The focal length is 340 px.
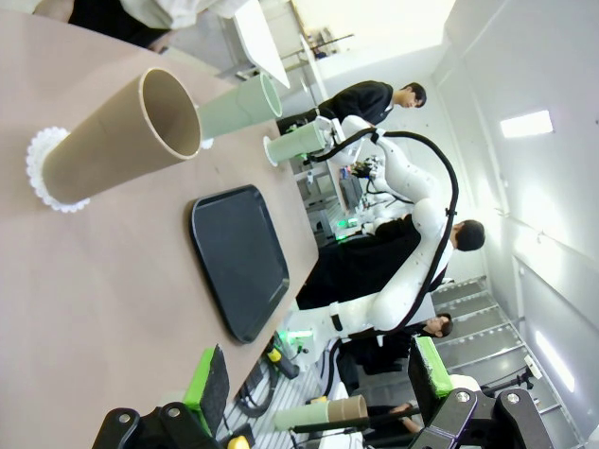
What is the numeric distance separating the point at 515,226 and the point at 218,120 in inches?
159.41

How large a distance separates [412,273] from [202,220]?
704 millimetres

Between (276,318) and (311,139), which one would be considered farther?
(311,139)

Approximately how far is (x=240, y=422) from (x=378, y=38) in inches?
163.02

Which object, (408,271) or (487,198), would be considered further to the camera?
(487,198)

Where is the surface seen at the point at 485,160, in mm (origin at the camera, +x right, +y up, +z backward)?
(2411, 841, -3982)

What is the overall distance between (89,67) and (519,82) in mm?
3533

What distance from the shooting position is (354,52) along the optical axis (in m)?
3.713

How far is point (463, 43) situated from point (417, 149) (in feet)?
5.785

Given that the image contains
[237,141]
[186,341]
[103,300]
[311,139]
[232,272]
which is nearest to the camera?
[103,300]

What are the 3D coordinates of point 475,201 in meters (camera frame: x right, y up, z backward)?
(2.610, 0.345, -4.674)

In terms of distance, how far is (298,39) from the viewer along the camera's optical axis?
384.0cm

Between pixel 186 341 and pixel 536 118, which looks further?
pixel 536 118

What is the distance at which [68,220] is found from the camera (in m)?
0.304

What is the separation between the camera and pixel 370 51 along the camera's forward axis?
145.15 inches

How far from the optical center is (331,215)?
107.05 inches

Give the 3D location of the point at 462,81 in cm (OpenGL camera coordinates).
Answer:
(211.7, 186.5, -389.5)

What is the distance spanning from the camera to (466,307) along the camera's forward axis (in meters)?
4.725

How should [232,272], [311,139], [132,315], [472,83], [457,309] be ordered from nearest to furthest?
1. [132,315]
2. [232,272]
3. [311,139]
4. [472,83]
5. [457,309]

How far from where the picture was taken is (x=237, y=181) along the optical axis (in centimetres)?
74.4

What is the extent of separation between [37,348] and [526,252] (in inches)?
169.37

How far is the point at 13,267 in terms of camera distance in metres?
0.227

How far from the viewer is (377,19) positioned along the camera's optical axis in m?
3.982
